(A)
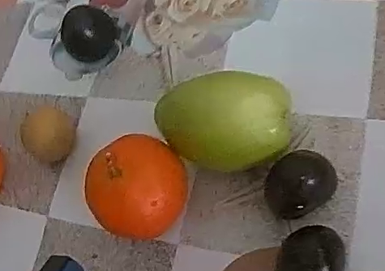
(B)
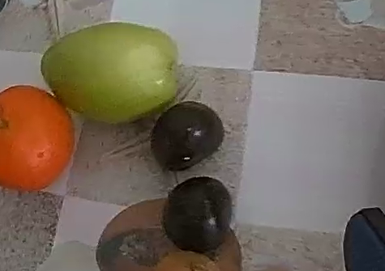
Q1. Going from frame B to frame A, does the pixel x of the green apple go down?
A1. no

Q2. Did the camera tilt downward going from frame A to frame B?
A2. yes

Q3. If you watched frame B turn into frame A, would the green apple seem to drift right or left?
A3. right

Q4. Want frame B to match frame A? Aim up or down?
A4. up

